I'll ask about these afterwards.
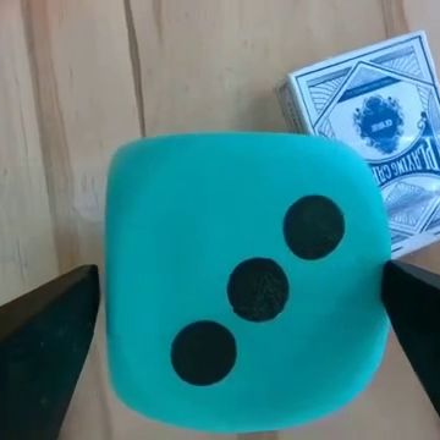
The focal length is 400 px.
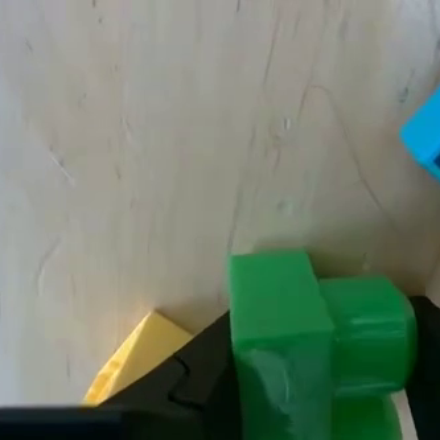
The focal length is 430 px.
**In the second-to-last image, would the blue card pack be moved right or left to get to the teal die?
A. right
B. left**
B.

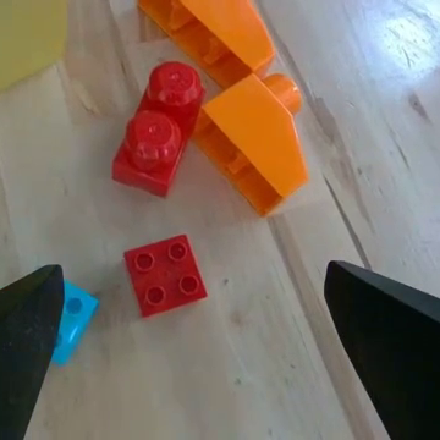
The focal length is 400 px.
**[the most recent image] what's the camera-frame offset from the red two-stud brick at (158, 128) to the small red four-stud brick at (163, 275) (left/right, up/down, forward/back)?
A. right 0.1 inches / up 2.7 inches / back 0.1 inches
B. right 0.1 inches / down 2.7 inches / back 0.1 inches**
B.

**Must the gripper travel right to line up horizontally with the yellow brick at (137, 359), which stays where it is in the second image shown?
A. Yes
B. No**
B.

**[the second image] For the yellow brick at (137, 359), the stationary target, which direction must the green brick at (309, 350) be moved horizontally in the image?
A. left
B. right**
A.

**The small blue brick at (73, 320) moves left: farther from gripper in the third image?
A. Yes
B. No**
A.

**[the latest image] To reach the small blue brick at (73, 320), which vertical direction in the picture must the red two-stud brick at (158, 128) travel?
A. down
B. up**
A.

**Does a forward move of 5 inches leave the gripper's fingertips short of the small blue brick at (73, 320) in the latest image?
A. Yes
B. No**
B.

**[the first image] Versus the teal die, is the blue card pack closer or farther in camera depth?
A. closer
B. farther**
B.

